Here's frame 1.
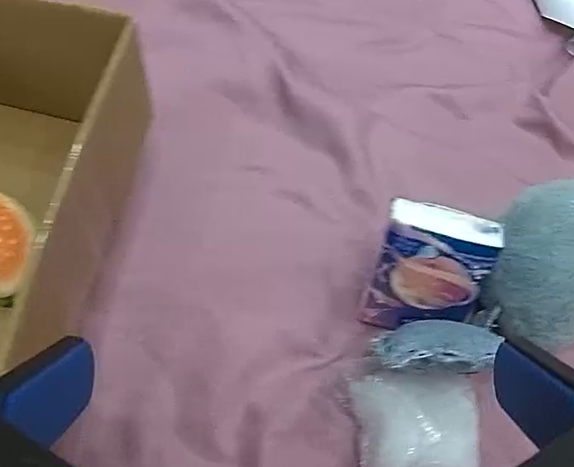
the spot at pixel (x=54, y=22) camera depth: 25 cm
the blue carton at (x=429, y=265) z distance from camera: 25 cm
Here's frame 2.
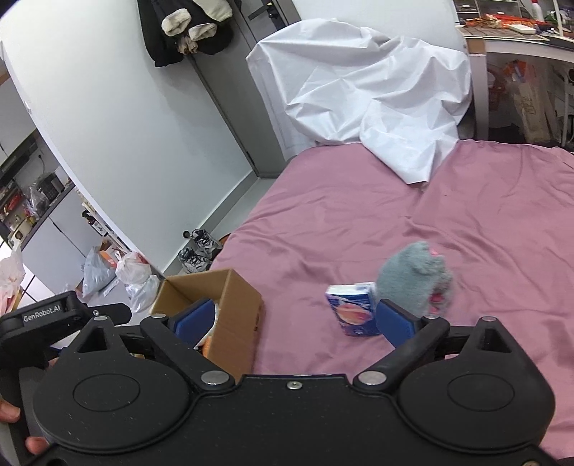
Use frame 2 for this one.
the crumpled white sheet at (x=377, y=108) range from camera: 59 cm
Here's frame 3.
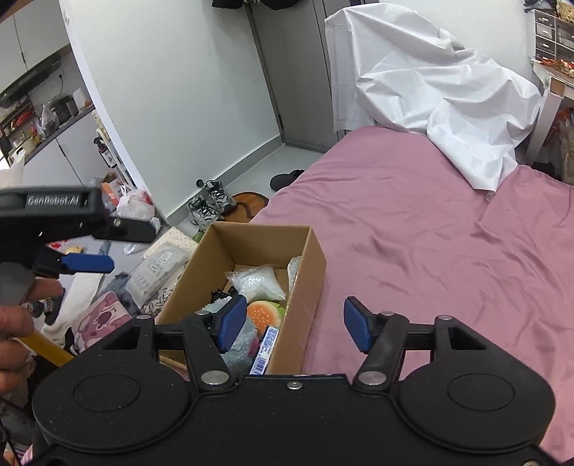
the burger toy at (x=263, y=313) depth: 31 cm
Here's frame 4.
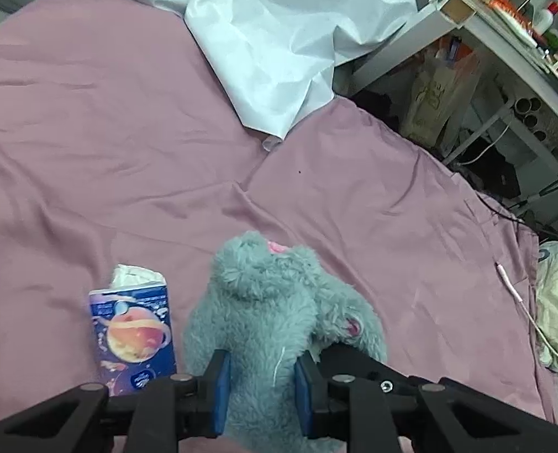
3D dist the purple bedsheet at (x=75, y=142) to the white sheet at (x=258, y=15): 36 cm
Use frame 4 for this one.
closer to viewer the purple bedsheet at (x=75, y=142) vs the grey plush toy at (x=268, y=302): the grey plush toy
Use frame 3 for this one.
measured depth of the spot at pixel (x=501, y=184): 37 cm
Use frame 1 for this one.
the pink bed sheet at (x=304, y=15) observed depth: 38 cm
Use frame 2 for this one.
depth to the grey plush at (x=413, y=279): 24 cm
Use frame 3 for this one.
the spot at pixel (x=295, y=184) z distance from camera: 52 cm
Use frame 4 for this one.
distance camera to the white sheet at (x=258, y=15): 55 cm
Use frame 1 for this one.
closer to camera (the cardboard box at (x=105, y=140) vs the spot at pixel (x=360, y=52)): the cardboard box at (x=105, y=140)
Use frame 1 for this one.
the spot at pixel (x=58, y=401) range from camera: 12 cm
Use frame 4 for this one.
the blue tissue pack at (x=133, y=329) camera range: 23 cm
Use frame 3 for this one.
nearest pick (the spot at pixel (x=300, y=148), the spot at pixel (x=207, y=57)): the spot at pixel (x=207, y=57)
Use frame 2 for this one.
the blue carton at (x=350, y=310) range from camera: 27 cm
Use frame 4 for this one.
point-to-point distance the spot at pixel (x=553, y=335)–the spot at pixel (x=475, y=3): 47 cm
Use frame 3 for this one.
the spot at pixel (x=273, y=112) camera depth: 149 cm
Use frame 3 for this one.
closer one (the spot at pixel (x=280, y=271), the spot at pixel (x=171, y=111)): the spot at pixel (x=280, y=271)
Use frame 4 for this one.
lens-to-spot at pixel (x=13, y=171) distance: 27 cm
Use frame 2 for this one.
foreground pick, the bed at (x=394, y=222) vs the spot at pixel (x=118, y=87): the bed at (x=394, y=222)
